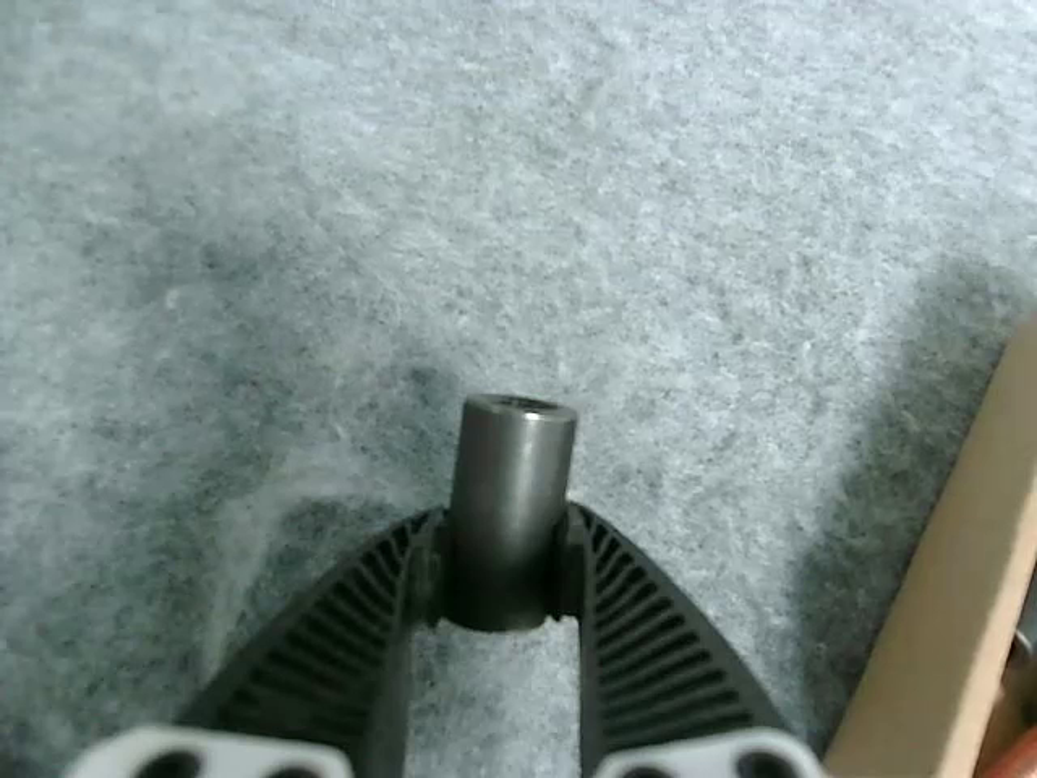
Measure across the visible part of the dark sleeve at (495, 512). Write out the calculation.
Actual size ≈ 1.9 cm
Endpoints: (450, 506), (559, 521)
Size in pixels = √((559 − 450)² + (521 − 506)²) = 110 px
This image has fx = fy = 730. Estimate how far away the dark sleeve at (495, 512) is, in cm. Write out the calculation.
Distance from the camera = focal length × actual size ÷ size in pixels = 730 × 1.9 ÷ 110 = 12.6 cm
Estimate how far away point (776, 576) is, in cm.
17.9
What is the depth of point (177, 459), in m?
0.16
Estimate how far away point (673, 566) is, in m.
0.17
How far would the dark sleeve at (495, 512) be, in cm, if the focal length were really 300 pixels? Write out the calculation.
Distance from the camera = focal length × actual size ÷ size in pixels = 300 × 1.9 ÷ 110 = 5.2 cm
